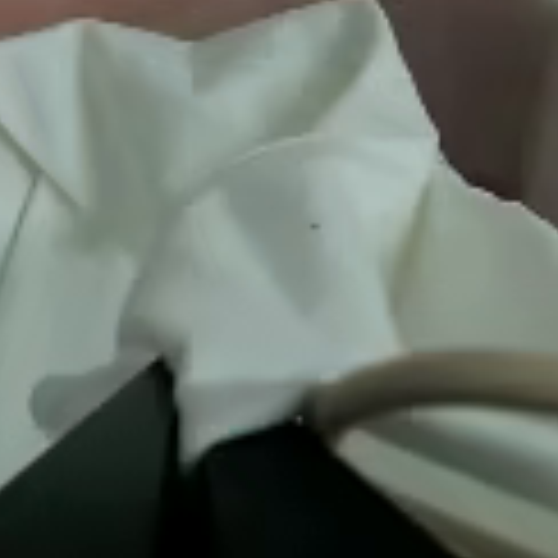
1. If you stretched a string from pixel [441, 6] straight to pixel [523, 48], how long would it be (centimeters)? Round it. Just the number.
5
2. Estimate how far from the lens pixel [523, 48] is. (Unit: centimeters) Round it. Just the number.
46
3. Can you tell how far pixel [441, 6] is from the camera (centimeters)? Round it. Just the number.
44
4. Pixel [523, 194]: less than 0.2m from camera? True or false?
False
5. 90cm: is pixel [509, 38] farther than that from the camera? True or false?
False
